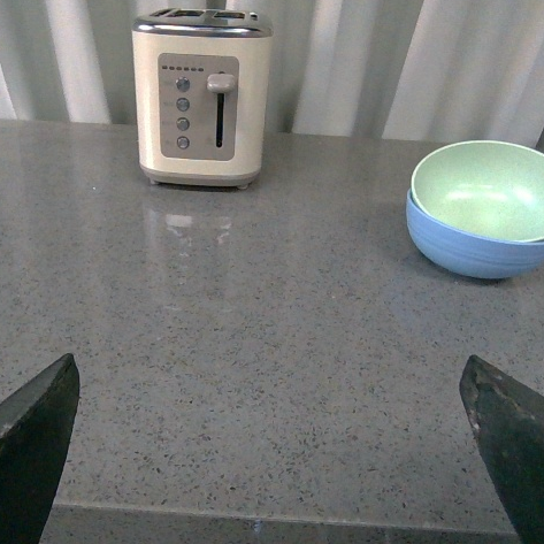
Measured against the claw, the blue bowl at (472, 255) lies right.
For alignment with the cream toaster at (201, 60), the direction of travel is left.
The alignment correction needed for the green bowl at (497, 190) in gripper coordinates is 10.1 inches to the right and 3.1 inches down.
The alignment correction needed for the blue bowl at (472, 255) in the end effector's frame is 7.7 inches to the right and 4.1 inches down.
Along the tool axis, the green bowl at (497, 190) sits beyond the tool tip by 13.5 inches.
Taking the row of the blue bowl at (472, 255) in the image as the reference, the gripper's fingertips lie below it.
